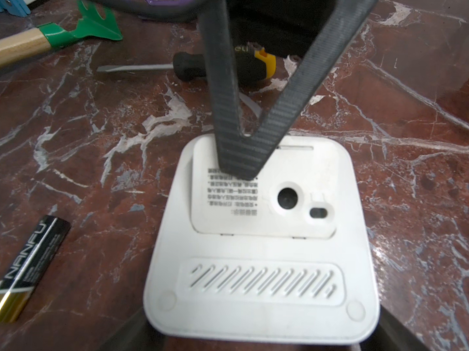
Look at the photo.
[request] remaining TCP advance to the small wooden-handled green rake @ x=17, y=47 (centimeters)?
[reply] Moving straight along its axis, the tool tip reaches the level of the small wooden-handled green rake @ x=17, y=47 after 16.6 cm.
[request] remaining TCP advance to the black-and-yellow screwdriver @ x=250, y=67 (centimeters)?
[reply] Moving straight along its axis, the tool tip reaches the level of the black-and-yellow screwdriver @ x=250, y=67 after 14.1 cm.
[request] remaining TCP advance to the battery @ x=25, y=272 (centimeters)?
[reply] Moving straight along its axis, the tool tip reaches the level of the battery @ x=25, y=272 after 1.7 cm.
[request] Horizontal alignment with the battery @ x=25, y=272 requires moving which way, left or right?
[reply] The battery @ x=25, y=272 lies to the gripper's left.
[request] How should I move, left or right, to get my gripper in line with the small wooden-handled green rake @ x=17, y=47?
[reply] To bring the tool in line with the small wooden-handled green rake @ x=17, y=47, nudge it left.
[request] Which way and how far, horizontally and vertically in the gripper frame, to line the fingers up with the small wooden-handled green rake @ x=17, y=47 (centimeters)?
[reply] In the end effector's frame, pointing the fingers straight at the small wooden-handled green rake @ x=17, y=47 calls for a shift of 21.8 cm left and 10.4 cm up.
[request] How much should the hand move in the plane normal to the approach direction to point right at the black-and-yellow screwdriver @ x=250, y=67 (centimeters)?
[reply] The in-plane displacement from the gripper axis to the black-and-yellow screwdriver @ x=250, y=67 amounts to 0.9 cm left and 8.8 cm up.
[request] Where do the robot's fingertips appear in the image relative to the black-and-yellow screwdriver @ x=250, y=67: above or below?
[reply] In the image, the robot's fingertips are below the black-and-yellow screwdriver @ x=250, y=67.
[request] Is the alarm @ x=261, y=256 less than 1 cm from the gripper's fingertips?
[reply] No.
